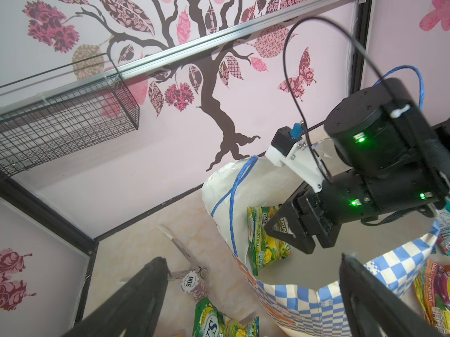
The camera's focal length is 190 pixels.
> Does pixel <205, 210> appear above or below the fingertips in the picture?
In the picture, pixel <205, 210> is above the fingertips.
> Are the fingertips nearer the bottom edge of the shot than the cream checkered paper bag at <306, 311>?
No.
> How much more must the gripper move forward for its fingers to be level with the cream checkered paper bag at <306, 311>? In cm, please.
Looking down the gripper's axis, the fingertips are behind the cream checkered paper bag at <306, 311> by 4.1 cm.
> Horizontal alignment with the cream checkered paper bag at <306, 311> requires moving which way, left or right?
The side of the gripper that the cream checkered paper bag at <306, 311> is on is the right.
